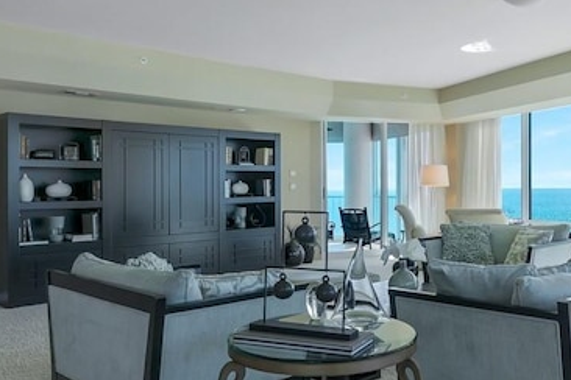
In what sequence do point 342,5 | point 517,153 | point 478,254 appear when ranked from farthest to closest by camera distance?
point 517,153 → point 478,254 → point 342,5

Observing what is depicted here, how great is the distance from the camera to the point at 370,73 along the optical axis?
22.6ft

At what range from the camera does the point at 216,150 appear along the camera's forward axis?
23.1 feet

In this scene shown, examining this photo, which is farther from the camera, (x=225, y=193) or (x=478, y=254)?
(x=225, y=193)

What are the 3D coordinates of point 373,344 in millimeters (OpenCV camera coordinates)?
(332, 579, 1931)

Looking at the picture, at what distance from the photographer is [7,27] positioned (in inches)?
205

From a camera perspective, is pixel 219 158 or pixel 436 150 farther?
pixel 436 150

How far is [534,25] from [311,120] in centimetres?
418

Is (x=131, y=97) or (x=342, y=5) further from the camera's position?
(x=131, y=97)

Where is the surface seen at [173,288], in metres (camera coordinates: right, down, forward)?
(-0.48, 0.44, 2.43)

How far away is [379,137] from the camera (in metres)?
8.97

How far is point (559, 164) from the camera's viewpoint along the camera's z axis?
23.1 feet

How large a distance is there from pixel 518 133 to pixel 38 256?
645 cm

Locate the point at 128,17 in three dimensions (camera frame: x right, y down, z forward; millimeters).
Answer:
(-1322, -1490, 4809)

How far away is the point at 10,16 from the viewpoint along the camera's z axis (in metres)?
4.93

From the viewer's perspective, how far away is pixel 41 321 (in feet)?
16.8

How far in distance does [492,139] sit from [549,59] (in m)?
2.26

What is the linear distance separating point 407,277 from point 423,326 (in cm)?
126

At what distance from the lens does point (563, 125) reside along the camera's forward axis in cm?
698

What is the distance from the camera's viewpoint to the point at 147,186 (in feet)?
21.4

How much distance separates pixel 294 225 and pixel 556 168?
404cm

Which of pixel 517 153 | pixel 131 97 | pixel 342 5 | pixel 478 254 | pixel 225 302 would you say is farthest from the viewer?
pixel 517 153

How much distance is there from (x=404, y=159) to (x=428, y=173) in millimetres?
908
